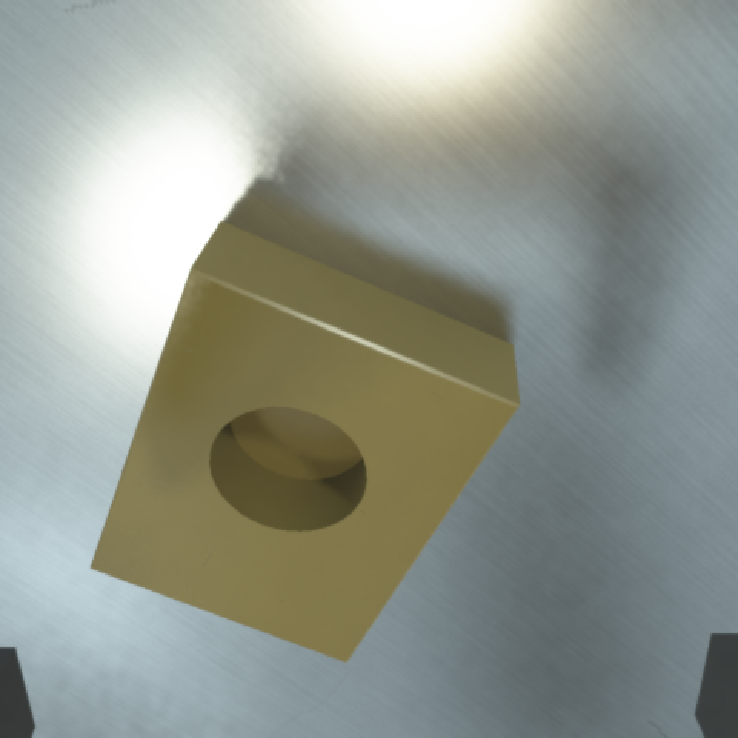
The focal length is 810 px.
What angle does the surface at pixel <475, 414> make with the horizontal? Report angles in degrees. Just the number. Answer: 0
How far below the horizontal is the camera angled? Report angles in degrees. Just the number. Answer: 57
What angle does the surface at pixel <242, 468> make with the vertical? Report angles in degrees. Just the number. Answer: 0
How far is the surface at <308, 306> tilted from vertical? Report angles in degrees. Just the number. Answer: 0
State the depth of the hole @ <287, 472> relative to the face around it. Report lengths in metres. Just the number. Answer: 0.015
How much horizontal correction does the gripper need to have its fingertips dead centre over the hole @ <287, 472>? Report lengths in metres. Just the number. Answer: 0.020
